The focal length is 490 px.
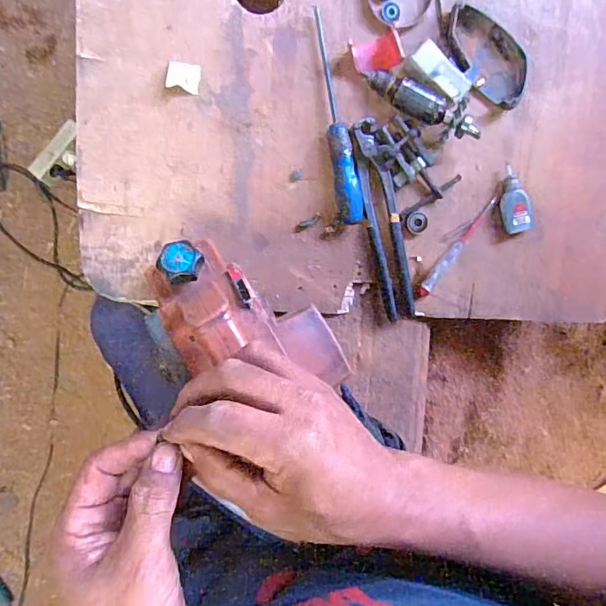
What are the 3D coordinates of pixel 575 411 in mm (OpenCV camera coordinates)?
(400, 159, 710)

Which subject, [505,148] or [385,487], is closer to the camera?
[385,487]

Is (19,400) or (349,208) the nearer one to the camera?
(349,208)

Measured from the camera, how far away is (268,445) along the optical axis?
25.0cm

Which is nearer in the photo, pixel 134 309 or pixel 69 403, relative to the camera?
pixel 134 309

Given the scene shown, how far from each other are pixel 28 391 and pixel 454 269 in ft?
3.800

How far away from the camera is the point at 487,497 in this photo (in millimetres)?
318

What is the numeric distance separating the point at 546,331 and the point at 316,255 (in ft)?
1.207

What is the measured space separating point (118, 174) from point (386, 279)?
1.035 ft

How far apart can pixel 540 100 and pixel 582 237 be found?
0.558 feet

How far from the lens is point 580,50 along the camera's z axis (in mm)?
567

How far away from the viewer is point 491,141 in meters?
0.569

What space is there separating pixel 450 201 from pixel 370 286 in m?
0.133

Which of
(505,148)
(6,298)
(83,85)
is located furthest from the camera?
(6,298)

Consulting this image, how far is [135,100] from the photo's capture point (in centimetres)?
52.9

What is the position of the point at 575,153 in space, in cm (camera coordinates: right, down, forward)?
(32.4, -17.8, 58.2)

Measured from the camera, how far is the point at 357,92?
54.6 centimetres

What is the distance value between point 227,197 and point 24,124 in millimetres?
943

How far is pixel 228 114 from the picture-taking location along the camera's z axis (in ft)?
1.765

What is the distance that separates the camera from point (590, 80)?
573 mm

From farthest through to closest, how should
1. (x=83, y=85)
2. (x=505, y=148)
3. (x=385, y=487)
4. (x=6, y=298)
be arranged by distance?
(x=6, y=298)
(x=505, y=148)
(x=83, y=85)
(x=385, y=487)

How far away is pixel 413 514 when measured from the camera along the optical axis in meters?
0.289

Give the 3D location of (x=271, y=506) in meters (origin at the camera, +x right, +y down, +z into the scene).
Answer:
(-0.017, 0.114, 0.272)
